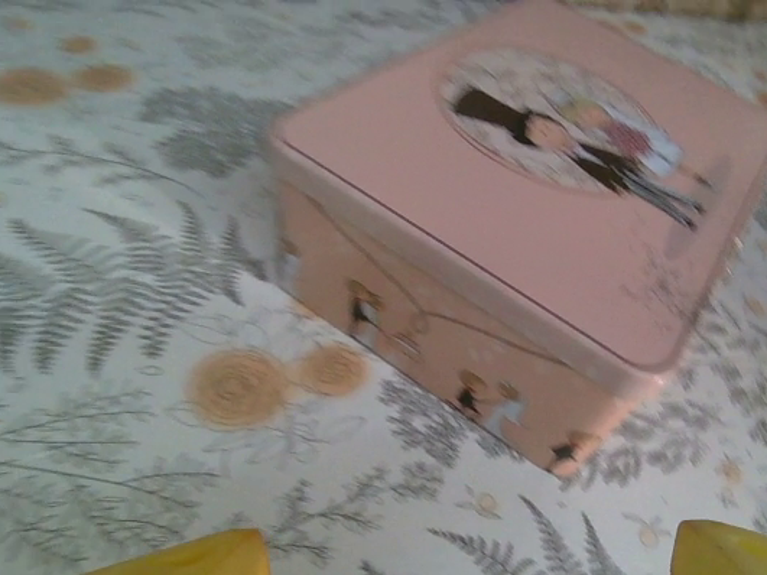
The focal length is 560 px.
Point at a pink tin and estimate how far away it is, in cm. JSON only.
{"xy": [517, 208], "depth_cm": 21.9}
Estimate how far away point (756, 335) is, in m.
0.34
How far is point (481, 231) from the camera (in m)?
0.21
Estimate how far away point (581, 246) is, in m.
0.21
